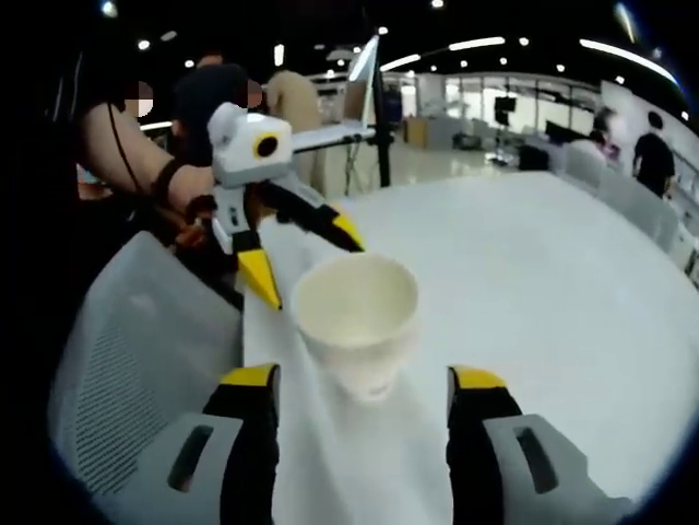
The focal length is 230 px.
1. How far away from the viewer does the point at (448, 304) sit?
I'd estimate 255 mm.
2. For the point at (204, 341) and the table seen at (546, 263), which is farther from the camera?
The table seen at (546, 263) is the more distant one.
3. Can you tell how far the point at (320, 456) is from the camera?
The depth is 136 mm.
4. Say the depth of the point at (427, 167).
It's about 3521 mm away.
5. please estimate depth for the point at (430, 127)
4148 mm.
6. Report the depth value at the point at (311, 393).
Somewhere near 184 mm.
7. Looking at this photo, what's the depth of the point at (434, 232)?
About 384 mm.
